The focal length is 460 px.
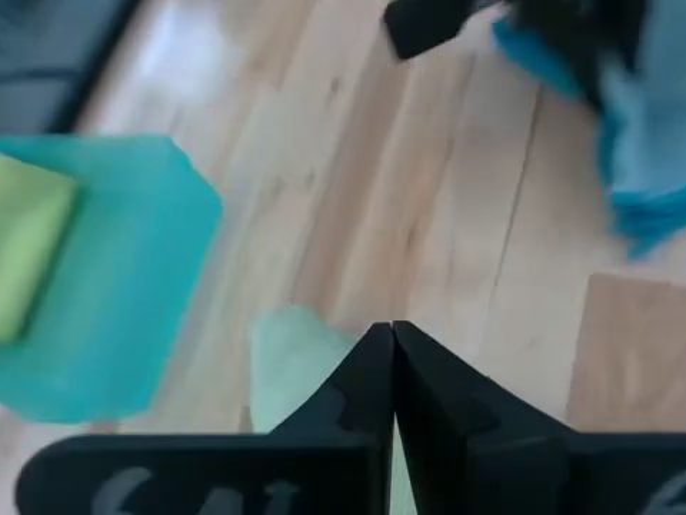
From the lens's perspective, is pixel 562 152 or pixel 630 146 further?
pixel 562 152

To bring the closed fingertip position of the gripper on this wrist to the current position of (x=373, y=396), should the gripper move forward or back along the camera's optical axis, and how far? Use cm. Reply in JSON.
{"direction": "back", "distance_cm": 4.1}

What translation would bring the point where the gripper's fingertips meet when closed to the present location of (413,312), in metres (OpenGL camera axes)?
(0.028, -0.010, -0.147)

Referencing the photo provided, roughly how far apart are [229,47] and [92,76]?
174 millimetres

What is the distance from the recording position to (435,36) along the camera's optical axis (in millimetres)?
212

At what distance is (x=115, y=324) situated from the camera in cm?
27.6

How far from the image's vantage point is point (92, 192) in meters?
0.424

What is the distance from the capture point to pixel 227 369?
29.2 centimetres

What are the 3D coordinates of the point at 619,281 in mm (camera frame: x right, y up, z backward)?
(133, -11, -220)

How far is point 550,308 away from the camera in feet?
0.749

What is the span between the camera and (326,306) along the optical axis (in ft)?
0.919

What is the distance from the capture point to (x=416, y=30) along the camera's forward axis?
0.213 m

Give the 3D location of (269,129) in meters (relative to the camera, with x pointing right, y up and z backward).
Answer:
(-0.057, 0.099, -0.360)

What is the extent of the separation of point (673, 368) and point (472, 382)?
0.587 ft

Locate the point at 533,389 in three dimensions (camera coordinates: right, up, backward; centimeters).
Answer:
(9.1, -6.3, -21.8)

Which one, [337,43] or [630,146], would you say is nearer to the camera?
[630,146]

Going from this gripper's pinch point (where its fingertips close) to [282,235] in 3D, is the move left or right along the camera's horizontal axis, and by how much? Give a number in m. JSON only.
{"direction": "left", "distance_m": 0.052}

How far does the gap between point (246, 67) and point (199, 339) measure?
238mm

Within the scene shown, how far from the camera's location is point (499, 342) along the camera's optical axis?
232mm

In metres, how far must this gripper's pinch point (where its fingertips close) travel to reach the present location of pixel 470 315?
0.145

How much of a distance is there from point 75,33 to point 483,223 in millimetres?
2825

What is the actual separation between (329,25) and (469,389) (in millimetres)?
373

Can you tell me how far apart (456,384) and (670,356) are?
0.182 meters

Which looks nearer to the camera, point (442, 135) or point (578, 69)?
point (578, 69)

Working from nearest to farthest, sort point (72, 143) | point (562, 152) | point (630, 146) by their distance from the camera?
1. point (630, 146)
2. point (562, 152)
3. point (72, 143)

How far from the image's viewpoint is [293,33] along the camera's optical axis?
0.392 meters

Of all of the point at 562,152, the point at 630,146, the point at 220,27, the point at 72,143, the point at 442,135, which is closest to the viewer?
the point at 630,146
